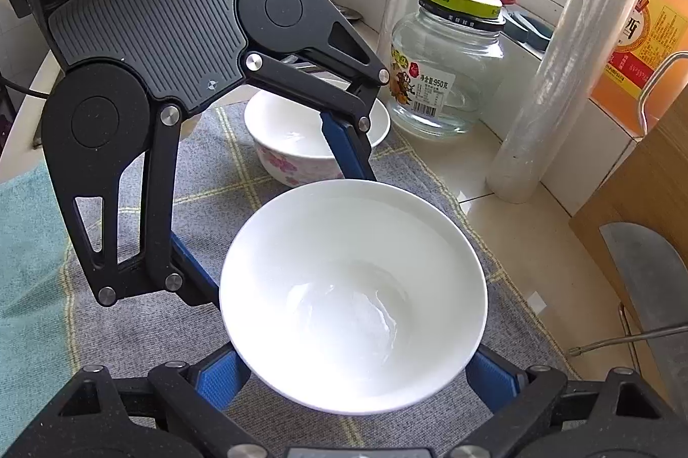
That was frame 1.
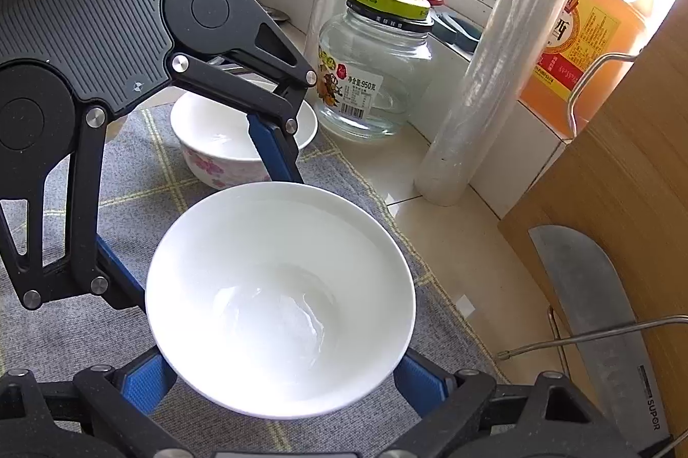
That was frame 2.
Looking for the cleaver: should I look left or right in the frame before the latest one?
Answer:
right
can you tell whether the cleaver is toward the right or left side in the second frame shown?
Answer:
right
